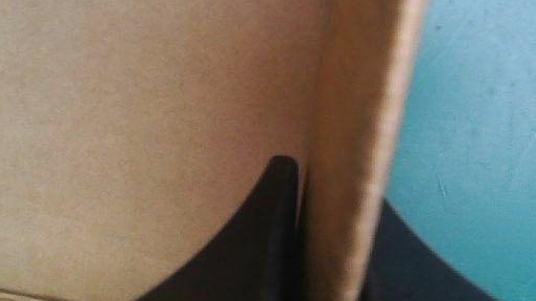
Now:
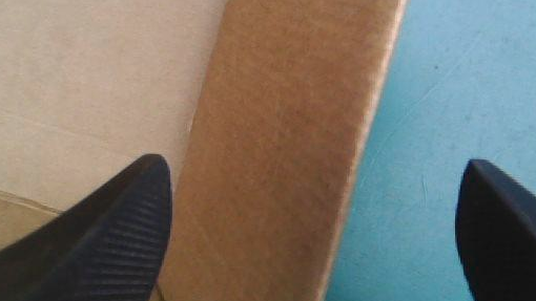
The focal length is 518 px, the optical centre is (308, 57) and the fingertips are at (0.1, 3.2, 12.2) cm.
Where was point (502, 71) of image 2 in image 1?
[532, 20]
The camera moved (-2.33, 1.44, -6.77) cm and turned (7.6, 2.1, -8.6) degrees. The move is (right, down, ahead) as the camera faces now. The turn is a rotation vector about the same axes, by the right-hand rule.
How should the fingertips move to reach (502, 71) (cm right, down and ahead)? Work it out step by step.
Match in image 1: (532, 20)
Lens distortion: small
Corrected for the turn = (532, 20) rotated by (-7.6, -2.1, 8.6) degrees = (508, 121)
Disparity in y = 121 − 71 = 50 px
Pixels from centre = 121 − 57 = 64 px
Depth = (focal length × move down − pixels from centre × move ahead) ÷ disparity = (518 × 1.44 − 64 × (-6.77)) ÷ 50 = (745.92 − (-433.28)) ÷ 50 = 1179.2 ÷ 50 = 23.6 cm
Right of the camera = (x − centre x) × depth ÷ focal length = (502 − 308) × 23.6 ÷ 518 = 8.8 cm
Down from the camera = (y − centre y) × depth ÷ focal length = (71 − 57) × 23.6 ÷ 518 = 0.6 cm
Offset = (right, down, depth) − fingertips = (8.8, 0.6, 23.6) − (0.1, 3.2, 12.2) = (8.7, -2.6, 11.4) cm
Between the fingers? no
